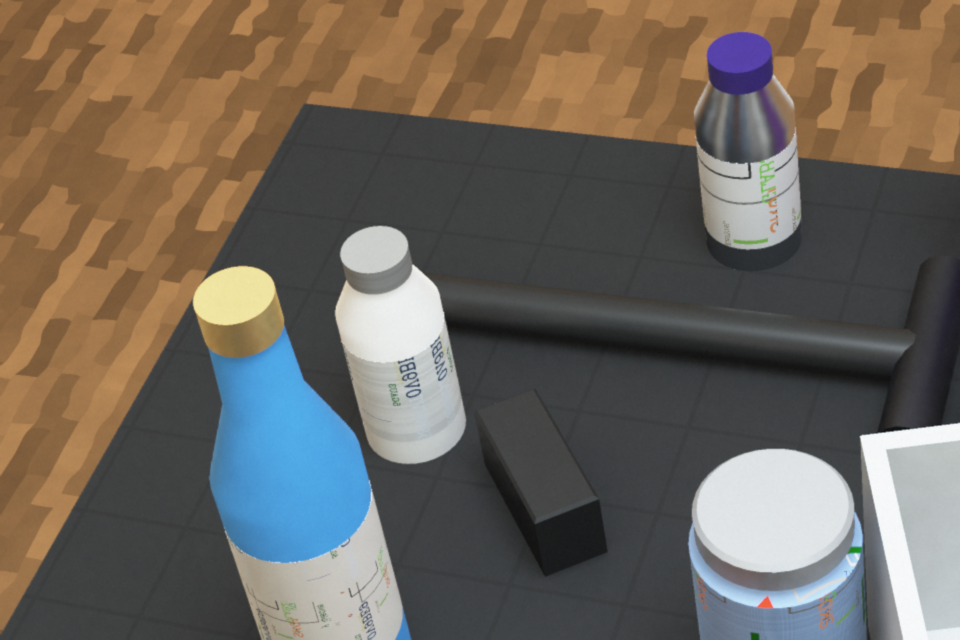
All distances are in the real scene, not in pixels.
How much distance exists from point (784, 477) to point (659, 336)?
21.6 cm

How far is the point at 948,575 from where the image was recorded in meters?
0.950

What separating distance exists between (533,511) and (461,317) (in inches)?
6.05

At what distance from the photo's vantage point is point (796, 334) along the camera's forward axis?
107.7 cm

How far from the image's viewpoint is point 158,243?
2477 millimetres

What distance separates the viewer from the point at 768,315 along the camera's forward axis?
108.8cm

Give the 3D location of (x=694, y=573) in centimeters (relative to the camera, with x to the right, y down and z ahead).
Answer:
(8.2, 9.7, 89.5)

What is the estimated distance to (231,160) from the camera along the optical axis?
8.392 ft

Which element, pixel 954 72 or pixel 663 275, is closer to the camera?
pixel 663 275

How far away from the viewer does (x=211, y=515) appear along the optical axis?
1.082 m

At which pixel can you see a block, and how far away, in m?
(541,482), 1.015 m

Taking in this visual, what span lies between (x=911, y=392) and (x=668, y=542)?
0.127 metres

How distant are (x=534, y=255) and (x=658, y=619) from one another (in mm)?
241

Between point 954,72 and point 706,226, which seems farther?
point 954,72

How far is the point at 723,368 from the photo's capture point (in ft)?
3.616

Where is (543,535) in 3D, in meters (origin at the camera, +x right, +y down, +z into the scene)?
(0.027, 0.093, 1.008)

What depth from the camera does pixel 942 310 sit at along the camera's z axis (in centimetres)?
107.3

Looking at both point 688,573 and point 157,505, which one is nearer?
point 688,573
